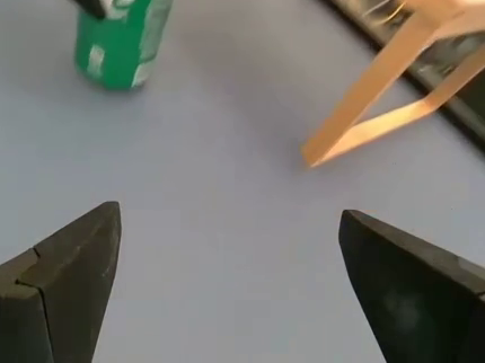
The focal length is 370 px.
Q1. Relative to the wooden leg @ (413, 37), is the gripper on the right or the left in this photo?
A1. Left.

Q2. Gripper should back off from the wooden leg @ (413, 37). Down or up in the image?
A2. Down.

